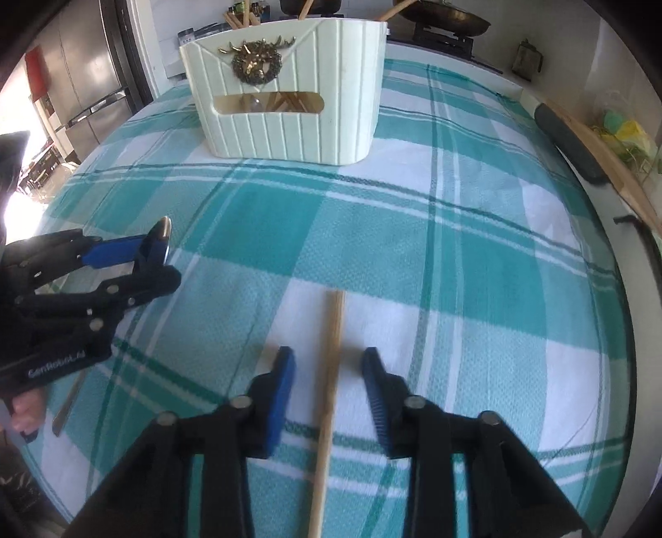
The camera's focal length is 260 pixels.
From the viewpoint of this photo, point (208,435) is 2 inches away.
From the viewpoint of this photo, point (209,262) is 6 inches away.
From the viewpoint of this photo, point (469,211) is 7 inches away.
From the viewpoint of this photo, point (387,144) is 8 inches away.
From the viewpoint of this photo, point (150,281) is 5 inches away.
From the viewpoint of this photo, point (243,122) is 7 inches away.
The distance from the camera to point (110,236) is 7 inches.
